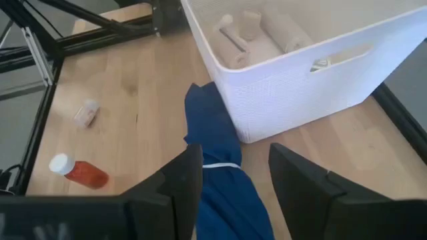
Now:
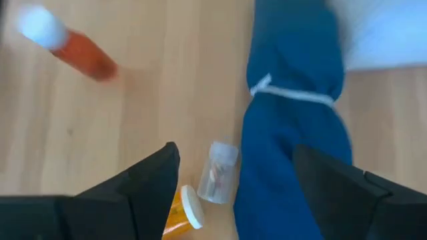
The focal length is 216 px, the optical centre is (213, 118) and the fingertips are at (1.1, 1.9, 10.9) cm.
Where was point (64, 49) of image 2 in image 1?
[73, 173]
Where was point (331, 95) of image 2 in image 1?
[233, 161]
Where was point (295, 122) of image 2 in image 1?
[212, 182]
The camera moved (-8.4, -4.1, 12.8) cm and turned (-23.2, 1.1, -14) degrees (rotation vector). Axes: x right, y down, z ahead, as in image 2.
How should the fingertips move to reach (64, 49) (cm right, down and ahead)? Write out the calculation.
Match in image 1: (73, 173)
Lens distortion: small
With the camera's turn undone = (73, 173) rotated by (23.2, -1.1, 14) degrees = (67, 48)
Shift in x = 67 - 64 = 3 px, too small to triangulate
Estimated depth ~ 20.0 cm
Right of the camera ~ -14.0 cm
Down from the camera ~ -6.5 cm
Offset = (right, down, depth) - fingertips = (-14.0, -6.5, 20.0) - (1.1, 1.9, 10.9) = (-15.1, -8.4, 9.1) cm
Between the fingers? no
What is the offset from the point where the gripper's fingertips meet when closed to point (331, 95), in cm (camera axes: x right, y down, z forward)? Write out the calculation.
Match in image 1: (233, 161)
Lens distortion: small
With the camera's turn undone = (233, 161) rotated by (23.2, -1.1, 14) degrees = (229, 76)
Shift in x = 229 - 331 = -102 px
Pixels from centre = 229 - 213 = 16 px
Depth = (focal length * move right - pixels from centre * move ahead) / shift = (216 * (-8.4) - 16 * 12.8) / (-102) = (-1814.4 - 204.8) / (-102) = -2019.2 / (-102) = 19.8 cm
Right of the camera = (x - centre x) * depth / focal length = (331 - 213) * 19.8 / 216 = 10.8 cm
Down from the camera = (y - centre y) * depth / focal length = (95 - 118) * 19.8 / 216 = -2.1 cm
Offset = (right, down, depth) - fingertips = (10.8, -2.1, 19.8) - (1.1, 1.9, 10.9) = (9.7, -4.0, 8.9) cm
Between the fingers? no
